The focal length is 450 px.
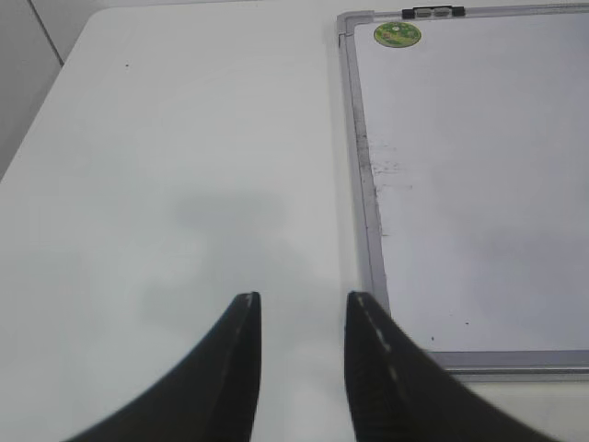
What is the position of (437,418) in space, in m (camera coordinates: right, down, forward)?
(0.021, 0.031, 0.066)

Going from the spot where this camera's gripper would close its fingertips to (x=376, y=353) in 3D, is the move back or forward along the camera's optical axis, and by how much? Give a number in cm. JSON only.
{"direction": "back", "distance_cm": 3.3}

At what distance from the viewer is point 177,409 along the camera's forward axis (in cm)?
6.8

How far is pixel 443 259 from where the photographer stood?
1.177ft

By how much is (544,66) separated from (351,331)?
0.505 meters

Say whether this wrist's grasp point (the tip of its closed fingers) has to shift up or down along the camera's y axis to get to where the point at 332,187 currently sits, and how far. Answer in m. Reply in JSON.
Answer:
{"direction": "up", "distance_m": 0.052}

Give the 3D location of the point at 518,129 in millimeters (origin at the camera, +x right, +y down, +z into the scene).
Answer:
(218, -74, 443)

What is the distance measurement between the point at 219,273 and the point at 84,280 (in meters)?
0.110

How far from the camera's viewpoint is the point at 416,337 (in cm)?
32.0

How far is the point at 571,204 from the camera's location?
383mm

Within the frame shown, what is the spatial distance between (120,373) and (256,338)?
0.842 ft

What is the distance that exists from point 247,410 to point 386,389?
1.34 inches

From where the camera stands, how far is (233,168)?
43.8cm

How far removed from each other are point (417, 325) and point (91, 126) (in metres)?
0.386

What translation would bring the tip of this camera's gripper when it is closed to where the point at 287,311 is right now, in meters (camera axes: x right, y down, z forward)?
(-0.008, 0.044, 0.220)

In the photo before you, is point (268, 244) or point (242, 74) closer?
point (268, 244)

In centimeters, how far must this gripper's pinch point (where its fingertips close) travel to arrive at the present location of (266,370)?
21.0

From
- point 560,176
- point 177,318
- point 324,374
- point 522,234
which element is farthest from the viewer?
point 560,176

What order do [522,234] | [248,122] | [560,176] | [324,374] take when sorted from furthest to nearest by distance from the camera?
1. [248,122]
2. [560,176]
3. [522,234]
4. [324,374]

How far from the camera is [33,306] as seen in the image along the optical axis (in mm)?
357

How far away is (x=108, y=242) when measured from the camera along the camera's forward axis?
0.391 metres

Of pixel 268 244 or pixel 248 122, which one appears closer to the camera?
pixel 268 244

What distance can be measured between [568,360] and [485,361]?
0.054 metres

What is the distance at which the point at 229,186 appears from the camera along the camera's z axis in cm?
42.3

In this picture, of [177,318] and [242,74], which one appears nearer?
[177,318]

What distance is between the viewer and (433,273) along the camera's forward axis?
35.1 cm

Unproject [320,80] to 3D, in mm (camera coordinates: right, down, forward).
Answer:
(30, -142, 515)
